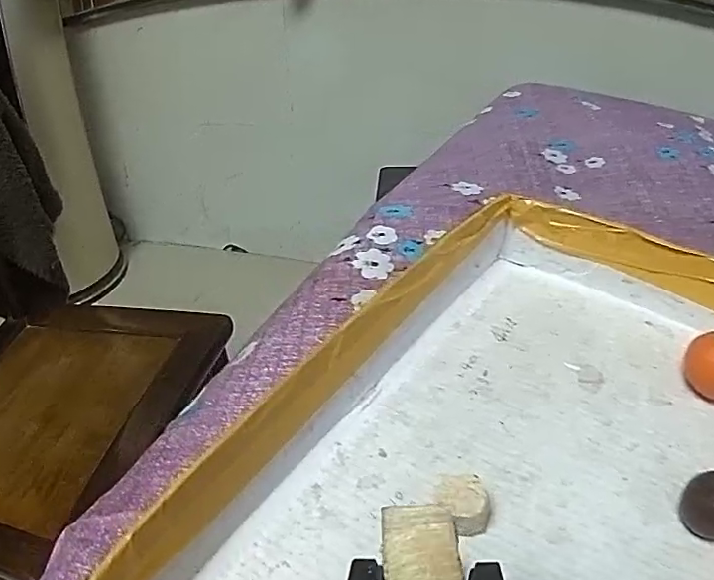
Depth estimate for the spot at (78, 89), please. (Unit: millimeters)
The depth is 1769 millimeters.

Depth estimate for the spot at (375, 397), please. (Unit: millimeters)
The depth is 256 millimeters.

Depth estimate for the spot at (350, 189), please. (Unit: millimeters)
The depth is 1605 millimeters.

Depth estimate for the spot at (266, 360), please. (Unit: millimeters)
The depth is 272 millimeters.

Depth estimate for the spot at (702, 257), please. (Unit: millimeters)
The depth is 282 millimeters.

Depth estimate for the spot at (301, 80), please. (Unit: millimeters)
The depth is 1485 millimeters.

